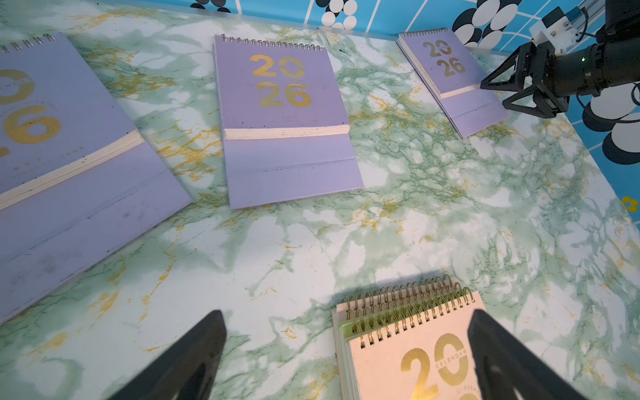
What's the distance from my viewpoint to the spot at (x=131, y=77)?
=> about 11.2 inches
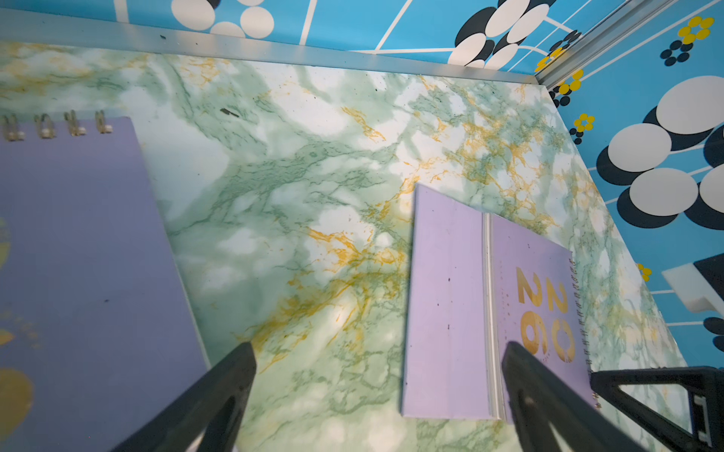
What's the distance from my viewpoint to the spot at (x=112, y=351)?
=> about 3.6 inches
